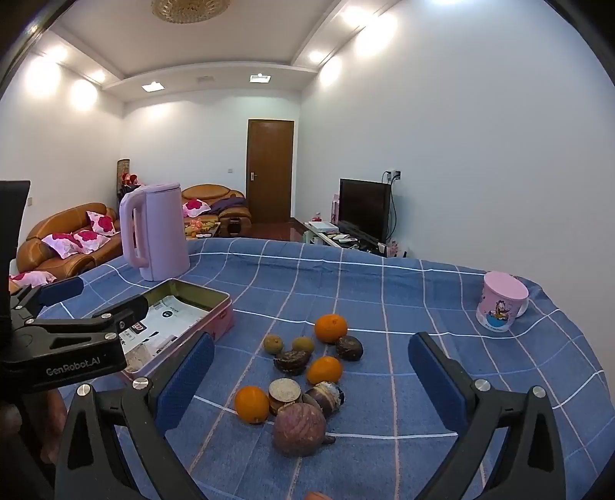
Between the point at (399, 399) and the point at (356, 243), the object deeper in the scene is the point at (356, 243).
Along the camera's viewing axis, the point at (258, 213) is 4.39 meters out.
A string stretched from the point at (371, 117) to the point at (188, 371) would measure 2.33 meters.
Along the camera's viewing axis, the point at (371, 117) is 1.83 meters out.
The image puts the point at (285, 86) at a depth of 3.50 meters.
